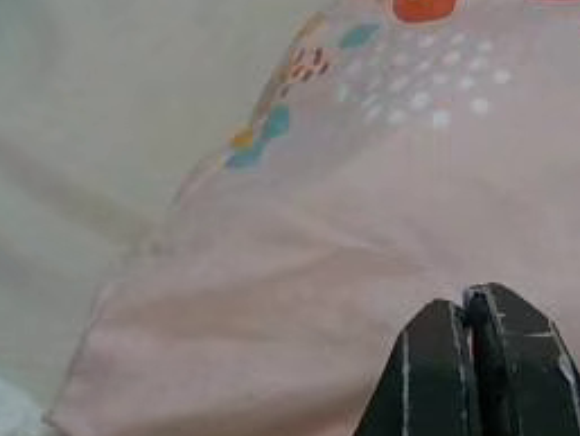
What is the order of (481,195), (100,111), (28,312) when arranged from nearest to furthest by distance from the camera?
1. (481,195)
2. (28,312)
3. (100,111)

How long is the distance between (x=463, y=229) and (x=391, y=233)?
24 millimetres

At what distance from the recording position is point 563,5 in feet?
1.119

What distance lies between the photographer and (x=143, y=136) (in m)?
0.508

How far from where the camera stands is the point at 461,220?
0.300m

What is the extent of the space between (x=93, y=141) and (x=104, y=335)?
8.02 inches

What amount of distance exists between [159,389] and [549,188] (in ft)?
0.479

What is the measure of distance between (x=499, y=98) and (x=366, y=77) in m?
0.056

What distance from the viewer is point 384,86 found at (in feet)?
1.111

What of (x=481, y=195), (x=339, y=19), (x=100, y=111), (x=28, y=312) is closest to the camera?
(x=481, y=195)

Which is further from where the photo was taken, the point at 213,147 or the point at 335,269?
the point at 213,147

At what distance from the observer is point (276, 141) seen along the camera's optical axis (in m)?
0.355

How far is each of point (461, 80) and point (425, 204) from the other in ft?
0.173

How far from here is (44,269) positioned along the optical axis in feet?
1.525

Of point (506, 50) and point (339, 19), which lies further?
point (339, 19)

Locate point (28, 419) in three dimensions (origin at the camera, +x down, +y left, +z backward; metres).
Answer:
(0.086, 0.111, -0.416)

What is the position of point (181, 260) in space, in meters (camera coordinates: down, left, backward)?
(0.015, 0.036, -0.327)

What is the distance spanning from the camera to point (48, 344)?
0.440 metres

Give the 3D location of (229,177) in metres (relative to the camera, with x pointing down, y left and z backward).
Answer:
(-0.015, 0.022, -0.352)

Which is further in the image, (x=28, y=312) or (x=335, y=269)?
(x=28, y=312)

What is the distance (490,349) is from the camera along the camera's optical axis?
0.091m

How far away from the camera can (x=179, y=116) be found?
0.513m

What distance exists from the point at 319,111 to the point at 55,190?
0.194 meters
